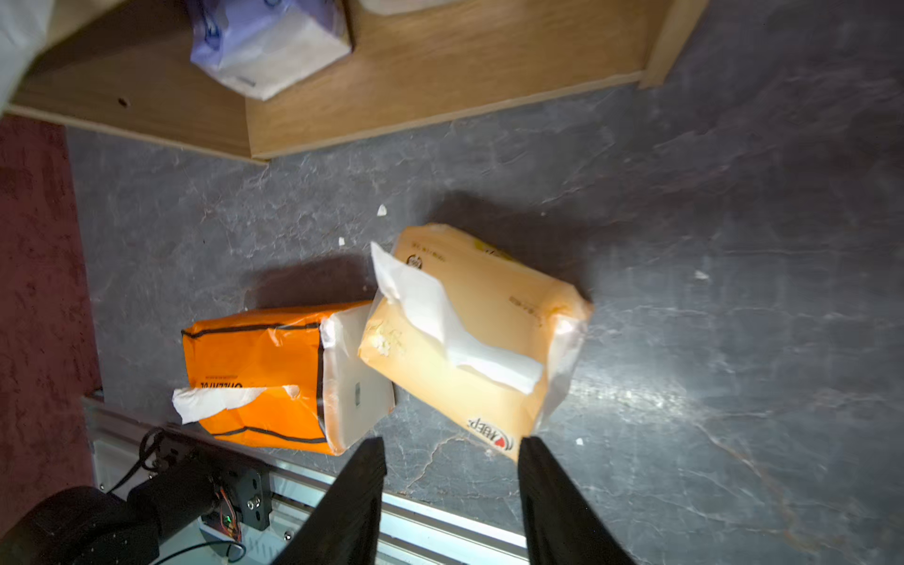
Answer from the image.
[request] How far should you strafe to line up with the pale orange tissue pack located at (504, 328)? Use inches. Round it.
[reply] Right: 1 in.
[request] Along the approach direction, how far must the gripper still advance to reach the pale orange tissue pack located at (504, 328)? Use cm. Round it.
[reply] 8 cm.
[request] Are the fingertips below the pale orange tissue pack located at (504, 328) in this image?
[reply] Yes.
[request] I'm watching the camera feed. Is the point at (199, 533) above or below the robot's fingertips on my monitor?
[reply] Below.
